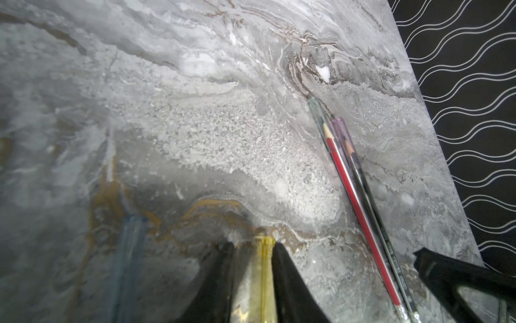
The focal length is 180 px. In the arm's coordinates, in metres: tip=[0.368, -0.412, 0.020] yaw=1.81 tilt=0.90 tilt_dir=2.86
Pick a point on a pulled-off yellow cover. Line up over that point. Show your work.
Pulled-off yellow cover: at (264, 268)
Spot straight below the gripper: (251, 254)
Error right in the image ≈ 0.007 m
Error up in the image ≈ -0.008 m
Image right, in the arm's axes = (cos(yaw), sin(yaw)) = (cos(1.81), sin(1.81)) = (-0.237, 0.972)
Image up, in the arm's axes = (-sin(yaw), cos(yaw)) = (-0.972, -0.237)
Move = error right · image right + error up · image up = 0.007 · (-0.237, 0.972) + (-0.008) · (-0.972, -0.237) = (0.006, 0.009) m
New position = tip + move = (0.368, -0.412) + (0.006, 0.009) = (0.374, -0.403) m
Length of the move = √(0.006² + 0.009²) = 0.011 m
Lined up to begin with (within 0.02 m)? 0.011 < 0.02, so yes
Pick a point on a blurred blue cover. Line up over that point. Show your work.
Blurred blue cover: at (128, 252)
Spot straight below the gripper: (251, 254)
Error right in the image ≈ -0.057 m
Error up in the image ≈ 0.007 m
Image right, in the arm's axes = (cos(yaw), sin(yaw)) = (cos(1.81), sin(1.81)) = (-0.237, 0.972)
Image up, in the arm's axes = (-sin(yaw), cos(yaw)) = (-0.972, -0.237)
Move = error right · image right + error up · image up = -0.057 · (-0.237, 0.972) + 0.007 · (-0.972, -0.237) = (0.007, -0.057) m
New position = tip + move = (0.368, -0.412) + (0.007, -0.057) = (0.375, -0.469) m
Length of the move = √(0.007² + (-0.057)²) = 0.057 m
Lined up to begin with (within 0.02 m)? 0.057 ≥ 0.02, so no
